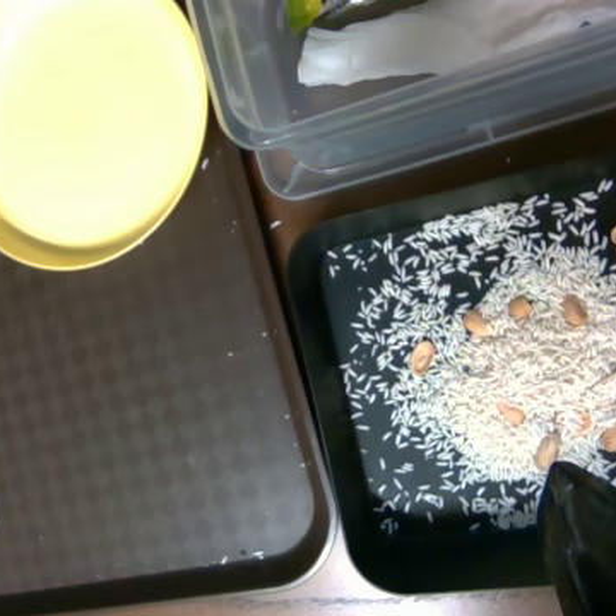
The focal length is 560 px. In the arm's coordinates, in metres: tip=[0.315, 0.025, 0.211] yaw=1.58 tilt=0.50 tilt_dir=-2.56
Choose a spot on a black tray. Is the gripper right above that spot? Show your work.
Black tray: pixel (437, 558)
Going straight down, the gripper lands at: (372, 364)
Gap right in the image ≈ 0.036 m
Gap up in the image ≈ -0.101 m
Image right, in the arm's axes = (cos(yaw), sin(yaw)) = (cos(1.58), sin(1.58)) = (-0.009, 1.000)
Image up, in the arm's axes = (-sin(yaw), cos(yaw)) = (-1.000, -0.009)
Move = gap right × image right + gap up × image up = 0.036 × (-0.009, 1.000) + (-0.101) × (-1.000, -0.009) = (0.101, 0.037) m
New position = tip + move = (0.315, 0.025) + (0.101, 0.037) = (0.416, 0.062) m
Length of the move = √(0.101² + 0.037²) = 0.108 m
Lined up (within 0.02 m)? 0.108 ≥ 0.02, so no
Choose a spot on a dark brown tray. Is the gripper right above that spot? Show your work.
Dark brown tray: pixel (101, 377)
Going straight down, the gripper lands at: (372, 364)
Gap right in the image ≈ -0.168 m
Gap up in the image ≈ -0.014 m
Image right, in the arm's axes = (cos(yaw), sin(yaw)) = (cos(1.58), sin(1.58)) = (-0.009, 1.000)
Image up, in the arm's axes = (-sin(yaw), cos(yaw)) = (-1.000, -0.009)
Move = gap right × image right + gap up × image up = -0.168 × (-0.009, 1.000) + (-0.014) × (-1.000, -0.009) = (0.016, -0.168) m
New position = tip + move = (0.315, 0.025) + (0.016, -0.168) = (0.331, -0.143) m
Length of the move = √(0.016² + (-0.168)²) = 0.169 m
Lined up (within 0.02 m)? 0.169 ≥ 0.02, so no
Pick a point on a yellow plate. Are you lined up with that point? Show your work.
Yellow plate: pixel (76, 103)
Going straight down, the gripper lands at: (372, 364)
Gap right in the image ≈ -0.185 m
Gap up in the image ≈ 0.158 m
Image right, in the arm's axes = (cos(yaw), sin(yaw)) = (cos(1.58), sin(1.58)) = (-0.009, 1.000)
Image up, in the arm's axes = (-sin(yaw), cos(yaw)) = (-1.000, -0.009)
Move = gap right × image right + gap up × image up = -0.185 × (-0.009, 1.000) + 0.158 × (-1.000, -0.009) = (-0.156, -0.186) m
New position = tip + move = (0.315, 0.025) + (-0.156, -0.186) = (0.159, -0.161) m
Length of the move = √((-0.156)² + (-0.186)²) = 0.243 m
Lined up (within 0.02 m)? 0.243 ≥ 0.02, so no
